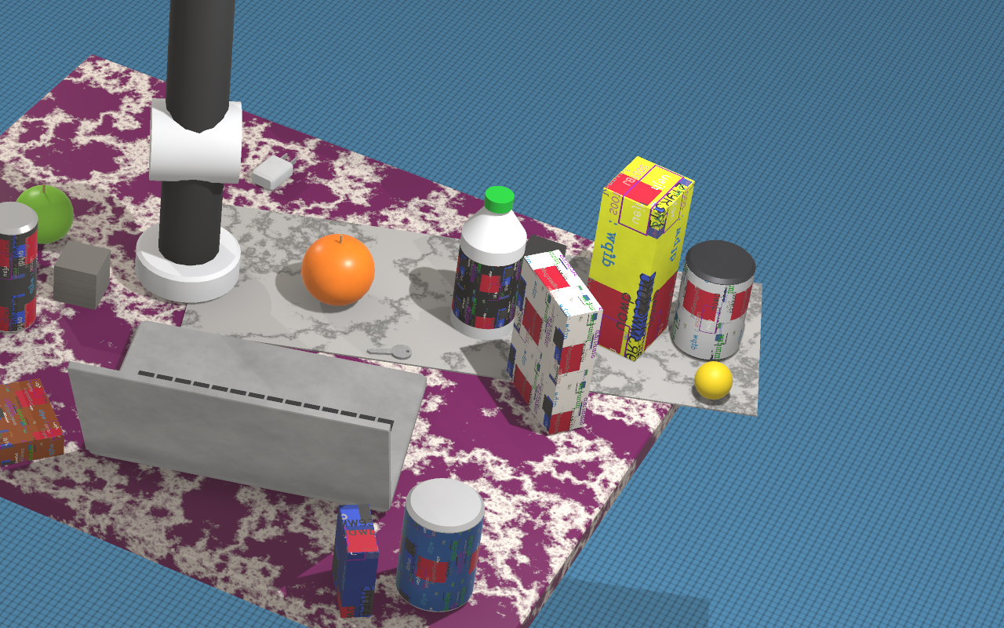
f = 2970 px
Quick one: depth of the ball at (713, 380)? Depth: 10.0 ft.
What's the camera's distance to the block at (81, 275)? 10.0 ft from the camera.
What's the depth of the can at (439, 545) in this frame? Its depth is about 9.0 ft.
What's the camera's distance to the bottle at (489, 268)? Around 10.0 ft.
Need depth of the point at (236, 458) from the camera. Looks like 9.3 ft.
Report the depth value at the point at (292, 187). Approximately 10.8 ft.
